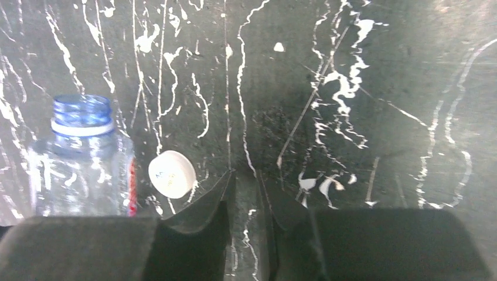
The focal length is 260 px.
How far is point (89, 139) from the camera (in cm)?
14.6
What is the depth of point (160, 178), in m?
0.173
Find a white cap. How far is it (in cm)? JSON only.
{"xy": [171, 171], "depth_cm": 16.6}
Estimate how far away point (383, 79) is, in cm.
10.7
